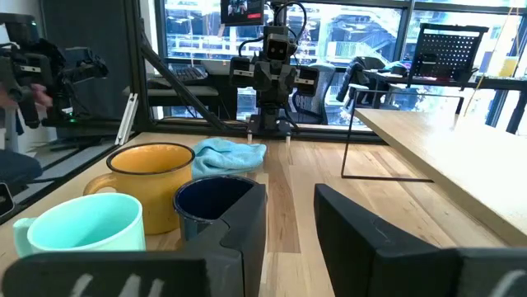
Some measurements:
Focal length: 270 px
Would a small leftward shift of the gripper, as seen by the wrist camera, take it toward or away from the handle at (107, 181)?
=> toward
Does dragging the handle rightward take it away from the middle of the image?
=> no
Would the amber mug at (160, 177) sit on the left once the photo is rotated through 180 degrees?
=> no
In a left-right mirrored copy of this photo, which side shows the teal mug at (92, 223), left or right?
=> right
